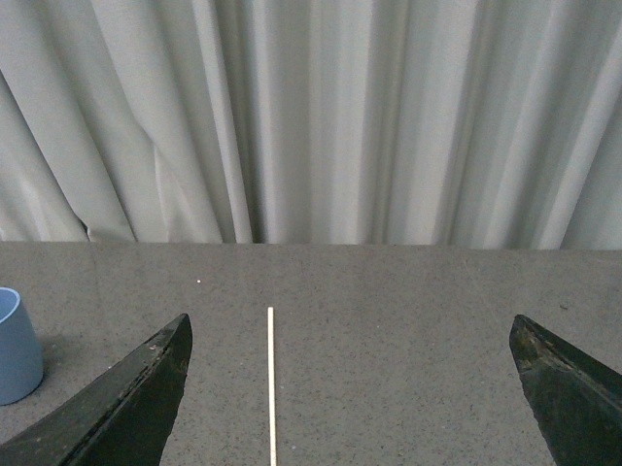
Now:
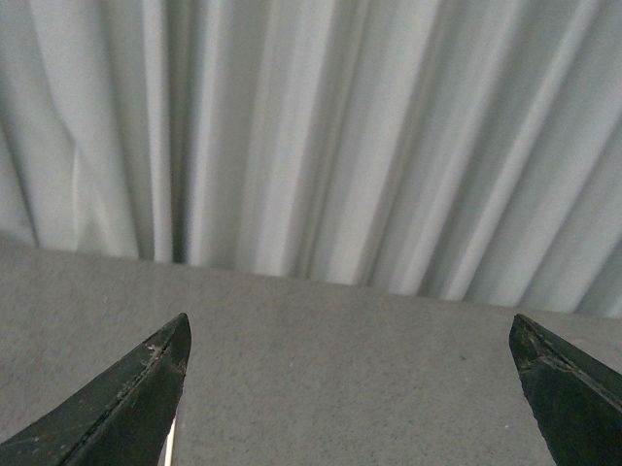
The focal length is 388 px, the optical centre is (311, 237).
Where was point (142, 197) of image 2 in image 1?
[217, 184]
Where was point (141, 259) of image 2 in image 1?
[224, 242]
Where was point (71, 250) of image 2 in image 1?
[164, 241]
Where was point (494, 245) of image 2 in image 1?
[589, 183]
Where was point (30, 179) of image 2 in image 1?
[122, 182]
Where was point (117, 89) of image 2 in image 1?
[181, 85]
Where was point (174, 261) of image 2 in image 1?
[254, 241]
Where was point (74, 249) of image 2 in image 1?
[166, 239]
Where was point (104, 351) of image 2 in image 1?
[204, 327]
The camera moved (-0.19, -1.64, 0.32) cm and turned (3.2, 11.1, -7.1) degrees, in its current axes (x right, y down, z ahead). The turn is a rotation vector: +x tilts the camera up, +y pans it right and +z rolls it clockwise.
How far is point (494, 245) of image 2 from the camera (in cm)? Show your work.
Same point in image 1: (589, 183)
Lens distortion: small
Without the rotation = (589, 183) rotated by (-3.2, -11.1, 7.1) degrees = (490, 236)
Disparity in y = 236 - 245 = -9 px, too small to triangulate
Depth ≈ 70.0 cm
